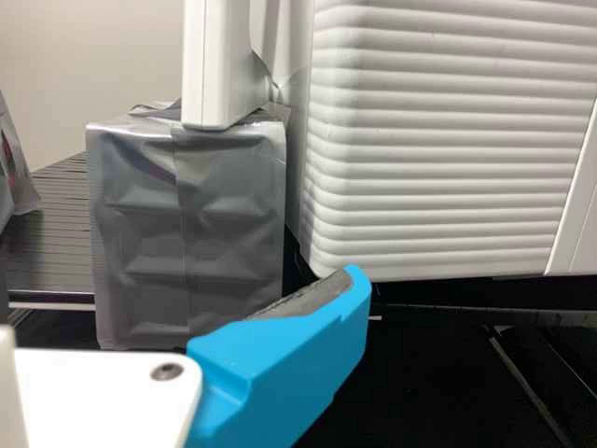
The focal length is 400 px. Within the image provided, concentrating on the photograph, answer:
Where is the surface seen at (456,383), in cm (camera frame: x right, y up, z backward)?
(16.3, -16.4, -42.4)

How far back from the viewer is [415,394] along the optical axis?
415 mm

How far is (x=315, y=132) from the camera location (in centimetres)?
19.4

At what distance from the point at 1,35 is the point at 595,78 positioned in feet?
3.54

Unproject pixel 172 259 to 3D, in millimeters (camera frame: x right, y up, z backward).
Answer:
(-64, -18, -208)

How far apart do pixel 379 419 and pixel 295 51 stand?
1.086 ft

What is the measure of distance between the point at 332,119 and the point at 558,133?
108 mm

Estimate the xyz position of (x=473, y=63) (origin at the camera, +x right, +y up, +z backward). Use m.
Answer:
(0.074, 0.068, -0.173)

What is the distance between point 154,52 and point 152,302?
2.599 ft

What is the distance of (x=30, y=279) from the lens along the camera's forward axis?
27.2 centimetres

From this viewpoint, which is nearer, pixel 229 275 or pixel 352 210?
pixel 352 210

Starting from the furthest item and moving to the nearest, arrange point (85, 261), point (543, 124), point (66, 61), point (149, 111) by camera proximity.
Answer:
point (66, 61) > point (85, 261) > point (149, 111) > point (543, 124)

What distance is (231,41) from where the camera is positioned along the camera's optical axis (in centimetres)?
17.6

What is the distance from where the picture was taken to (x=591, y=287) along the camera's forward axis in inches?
11.68

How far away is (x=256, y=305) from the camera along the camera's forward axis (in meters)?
0.22

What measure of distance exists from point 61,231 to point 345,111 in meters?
0.29

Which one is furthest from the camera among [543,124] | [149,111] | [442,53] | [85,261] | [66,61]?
[66,61]

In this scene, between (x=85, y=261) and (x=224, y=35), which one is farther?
(x=85, y=261)

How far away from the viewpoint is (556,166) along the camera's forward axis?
0.658 ft

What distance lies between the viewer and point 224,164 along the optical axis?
0.19m

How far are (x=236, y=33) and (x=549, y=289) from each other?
267mm

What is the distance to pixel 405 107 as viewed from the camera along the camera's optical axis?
17.6cm

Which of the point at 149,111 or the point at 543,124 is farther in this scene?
the point at 149,111
